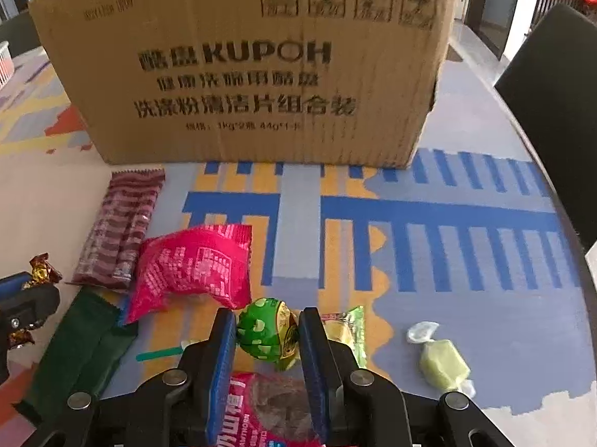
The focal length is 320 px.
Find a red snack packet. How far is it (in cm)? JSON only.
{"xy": [203, 259], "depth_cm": 14.9}
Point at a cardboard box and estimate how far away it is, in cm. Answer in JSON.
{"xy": [275, 43], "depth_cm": 13.9}
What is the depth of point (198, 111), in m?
0.183
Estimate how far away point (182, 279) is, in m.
0.145
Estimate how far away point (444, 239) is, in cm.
17.6
